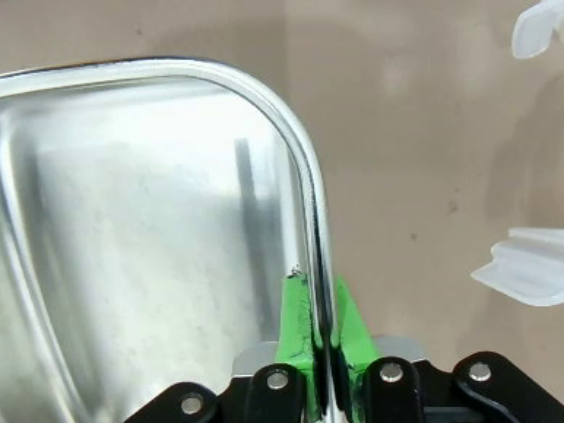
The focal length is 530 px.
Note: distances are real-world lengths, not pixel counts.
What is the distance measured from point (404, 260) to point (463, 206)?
0.04 metres

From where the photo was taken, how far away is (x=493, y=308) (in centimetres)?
26.2

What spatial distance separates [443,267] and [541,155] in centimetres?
7.7

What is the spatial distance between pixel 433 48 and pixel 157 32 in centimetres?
15.3

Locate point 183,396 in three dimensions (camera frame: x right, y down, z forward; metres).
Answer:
(-0.021, 0.038, 0.105)

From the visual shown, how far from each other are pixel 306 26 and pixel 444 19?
71mm

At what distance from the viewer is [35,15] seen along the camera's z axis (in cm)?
31.3

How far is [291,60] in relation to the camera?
26.6 cm

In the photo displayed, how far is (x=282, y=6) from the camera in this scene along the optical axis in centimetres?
26.2

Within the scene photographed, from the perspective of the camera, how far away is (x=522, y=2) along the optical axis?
225 millimetres

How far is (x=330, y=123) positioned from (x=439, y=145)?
56mm

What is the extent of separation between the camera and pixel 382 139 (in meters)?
0.26

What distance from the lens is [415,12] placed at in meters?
0.24

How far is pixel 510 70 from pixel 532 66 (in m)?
0.01

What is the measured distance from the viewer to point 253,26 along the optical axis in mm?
269

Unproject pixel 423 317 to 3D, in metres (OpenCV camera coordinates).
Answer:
(0.075, 0.058, 0.275)

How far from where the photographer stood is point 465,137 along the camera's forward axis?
0.25m

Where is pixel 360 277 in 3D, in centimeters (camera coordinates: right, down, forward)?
(4.1, 3.6, 28.0)
